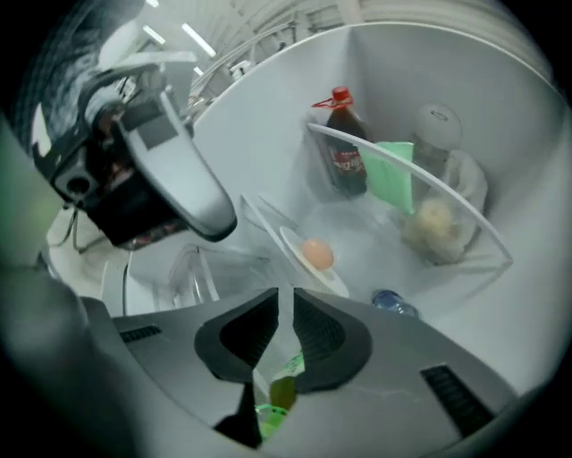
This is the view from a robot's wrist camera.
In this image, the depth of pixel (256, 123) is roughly twenty centimetres.
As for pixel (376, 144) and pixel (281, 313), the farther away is pixel (281, 313).
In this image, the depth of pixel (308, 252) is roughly twenty centimetres.
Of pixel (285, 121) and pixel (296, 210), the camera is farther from pixel (296, 210).
